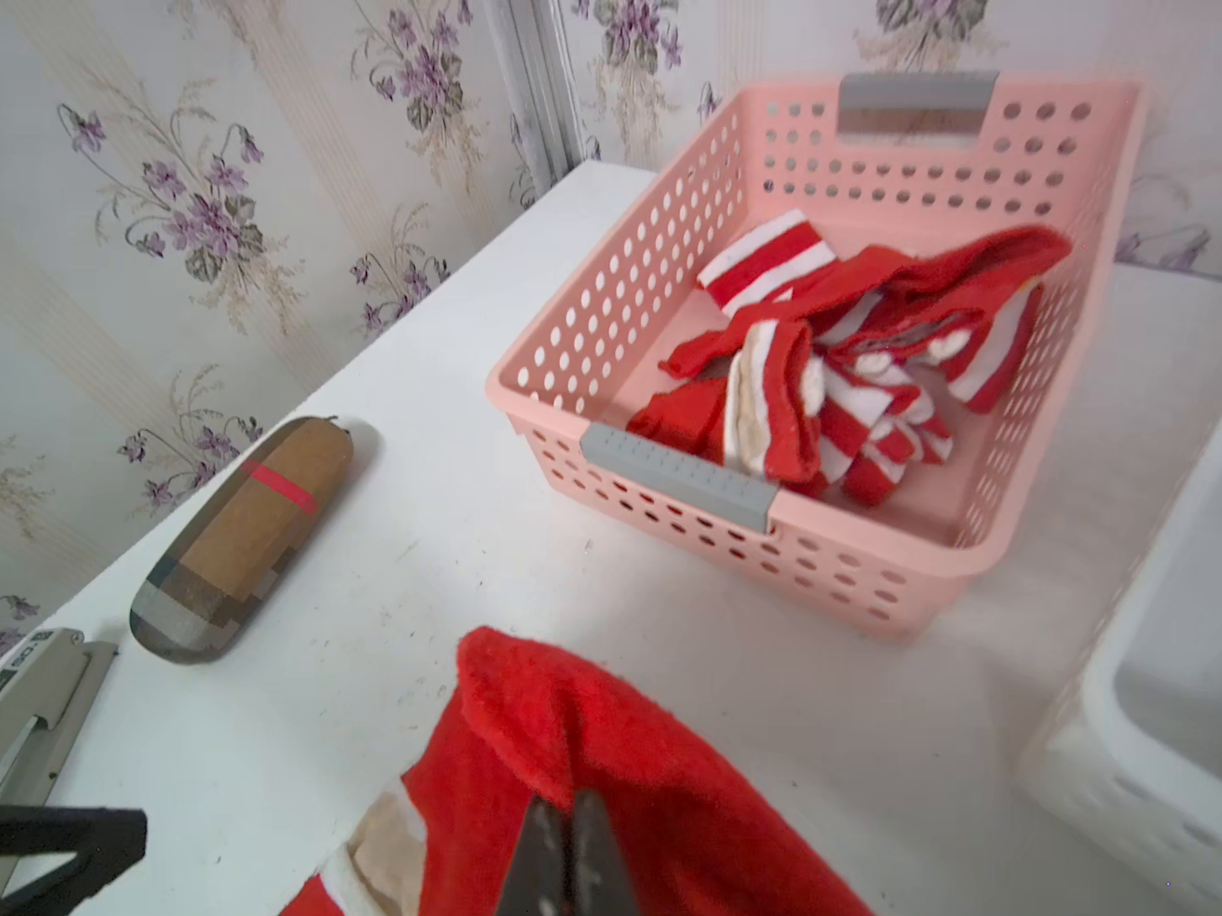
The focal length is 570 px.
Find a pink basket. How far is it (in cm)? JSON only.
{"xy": [998, 183], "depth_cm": 32.7}
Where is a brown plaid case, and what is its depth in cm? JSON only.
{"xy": [225, 561], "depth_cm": 32.2}
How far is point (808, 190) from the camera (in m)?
0.393
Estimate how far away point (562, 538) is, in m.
0.311
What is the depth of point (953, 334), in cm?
22.4
